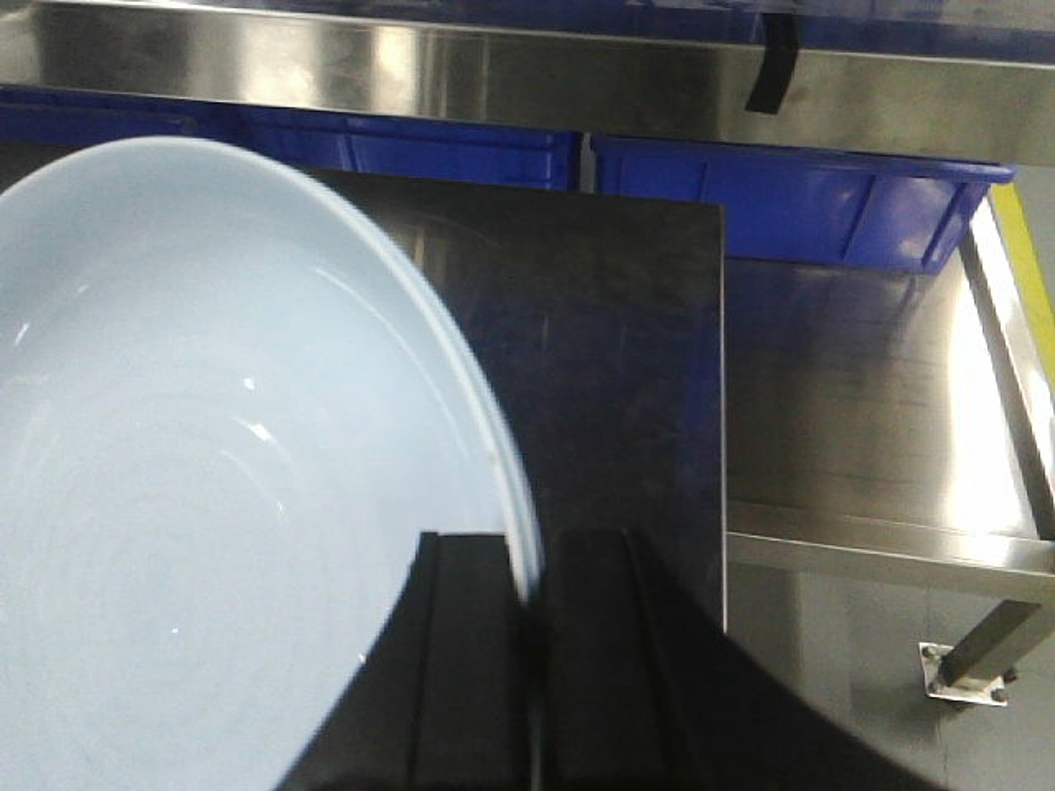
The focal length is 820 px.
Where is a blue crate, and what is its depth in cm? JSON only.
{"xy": [800, 205], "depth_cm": 102.0}
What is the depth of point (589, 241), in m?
0.489
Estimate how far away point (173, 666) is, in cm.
16.1
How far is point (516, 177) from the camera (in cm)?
104.1
